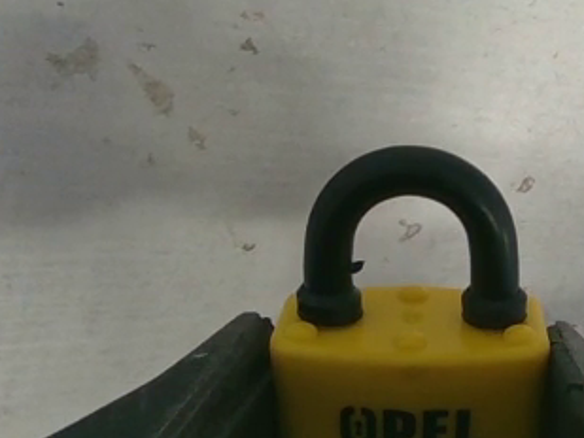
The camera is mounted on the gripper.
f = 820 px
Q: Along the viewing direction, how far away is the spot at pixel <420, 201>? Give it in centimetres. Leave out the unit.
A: 21.2
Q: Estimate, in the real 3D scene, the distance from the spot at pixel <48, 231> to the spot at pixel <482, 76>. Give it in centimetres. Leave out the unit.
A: 10.4
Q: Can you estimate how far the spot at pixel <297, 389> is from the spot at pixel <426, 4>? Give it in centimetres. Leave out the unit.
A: 9.7
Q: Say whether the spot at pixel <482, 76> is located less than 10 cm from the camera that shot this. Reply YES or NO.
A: NO
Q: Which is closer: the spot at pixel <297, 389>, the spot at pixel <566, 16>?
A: spot at pixel <297, 389>
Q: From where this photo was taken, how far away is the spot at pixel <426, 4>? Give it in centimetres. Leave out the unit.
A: 18.0
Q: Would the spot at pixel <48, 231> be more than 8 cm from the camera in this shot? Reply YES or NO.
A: YES
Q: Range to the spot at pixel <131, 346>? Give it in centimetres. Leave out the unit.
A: 20.2
